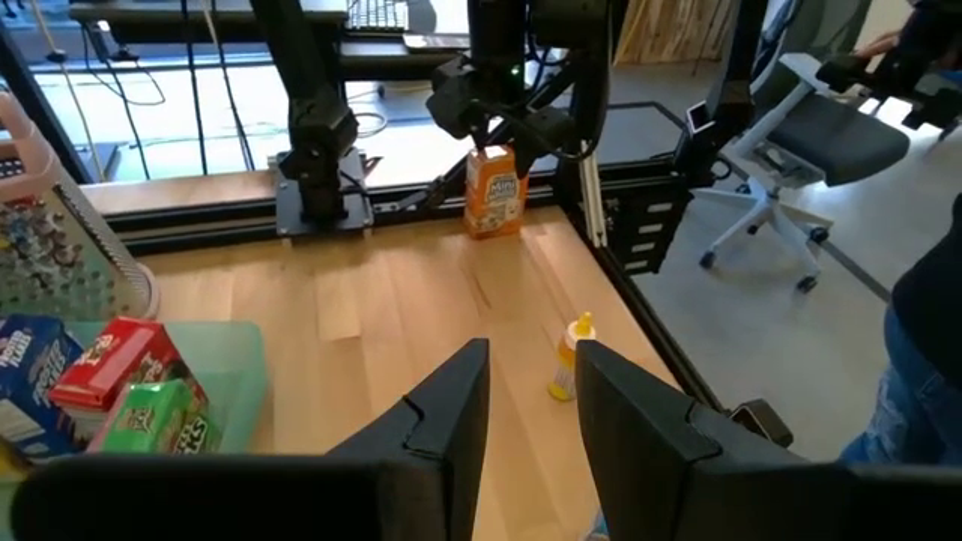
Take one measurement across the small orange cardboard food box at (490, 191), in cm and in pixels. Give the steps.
Actual span: about 8.1 cm
Endpoints: (467, 191), (526, 193)
Span in the image = sqrt((526 - 467)^2 + (193 - 191)^2) = 59 px
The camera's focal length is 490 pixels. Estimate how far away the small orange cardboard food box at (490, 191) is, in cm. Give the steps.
Distance from the camera = focal length * actual span / span in the image = 490 * 8.1 / 59 = 67.3 cm
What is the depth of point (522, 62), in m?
0.497
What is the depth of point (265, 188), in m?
0.724
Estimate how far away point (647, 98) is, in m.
3.157
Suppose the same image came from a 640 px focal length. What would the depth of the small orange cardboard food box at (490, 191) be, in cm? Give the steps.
Distance from the camera = focal length * actual span / span in the image = 640 * 8.1 / 59 = 87.9 cm
